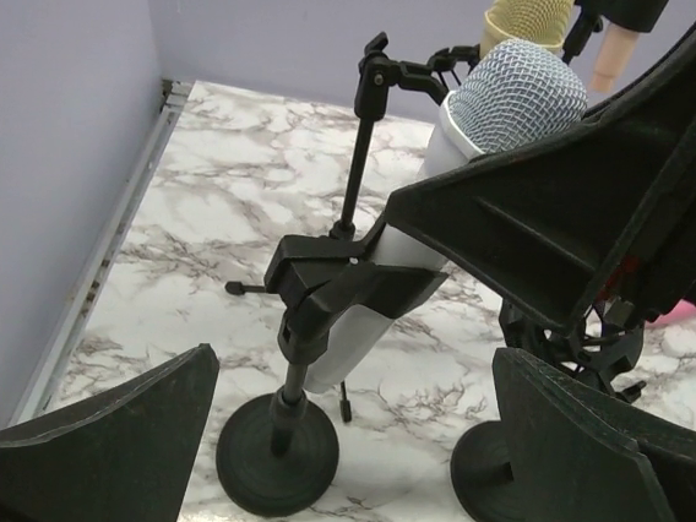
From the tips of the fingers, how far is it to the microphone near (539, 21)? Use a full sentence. Measured from the fingertips, the microphone near (539, 21) is 233 mm away.
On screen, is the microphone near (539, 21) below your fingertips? No.
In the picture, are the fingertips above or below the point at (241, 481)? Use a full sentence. In the picture, the fingertips are above the point at (241, 481).
